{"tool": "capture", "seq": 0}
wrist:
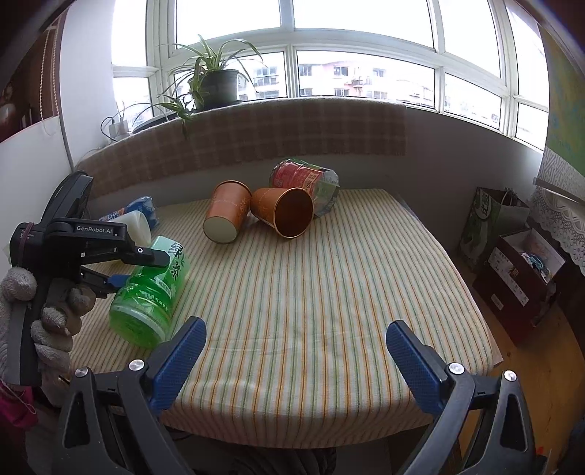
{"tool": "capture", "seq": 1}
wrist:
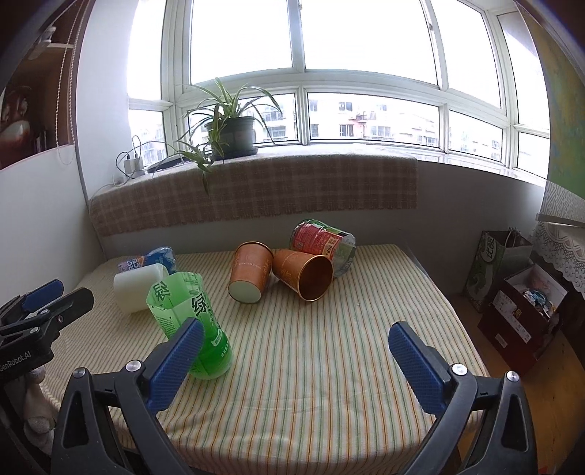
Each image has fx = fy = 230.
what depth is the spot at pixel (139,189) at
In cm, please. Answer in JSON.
{"value_cm": 47.6}
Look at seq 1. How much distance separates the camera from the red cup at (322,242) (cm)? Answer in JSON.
{"value_cm": 36.8}
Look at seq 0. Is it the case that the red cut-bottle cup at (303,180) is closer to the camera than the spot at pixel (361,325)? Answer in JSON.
{"value": false}
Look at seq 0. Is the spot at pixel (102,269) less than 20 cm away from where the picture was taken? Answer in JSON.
{"value": false}
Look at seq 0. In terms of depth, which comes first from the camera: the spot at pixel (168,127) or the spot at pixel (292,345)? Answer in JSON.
{"value": "spot at pixel (292,345)"}
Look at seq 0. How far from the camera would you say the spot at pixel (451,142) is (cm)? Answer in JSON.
{"value_cm": 42.8}
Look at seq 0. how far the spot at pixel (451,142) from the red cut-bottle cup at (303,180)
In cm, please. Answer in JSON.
{"value_cm": 44.7}
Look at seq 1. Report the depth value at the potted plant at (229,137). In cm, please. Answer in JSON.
{"value_cm": 54.3}
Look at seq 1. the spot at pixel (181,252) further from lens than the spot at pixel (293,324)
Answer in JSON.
{"value": true}
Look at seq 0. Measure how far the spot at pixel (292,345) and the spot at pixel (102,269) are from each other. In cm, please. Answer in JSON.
{"value_cm": 36.1}
